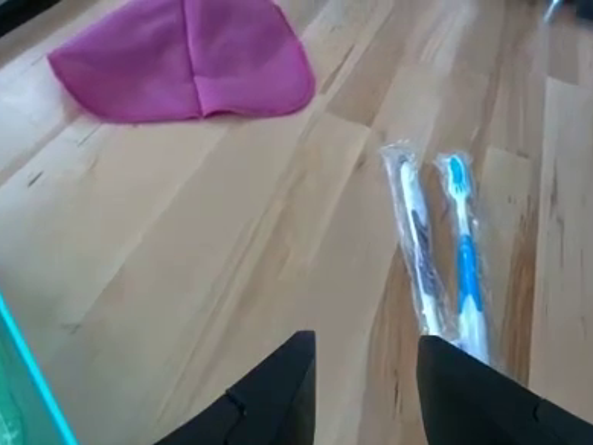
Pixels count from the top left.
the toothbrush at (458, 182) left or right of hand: right
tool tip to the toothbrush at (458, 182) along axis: 9.5 inches
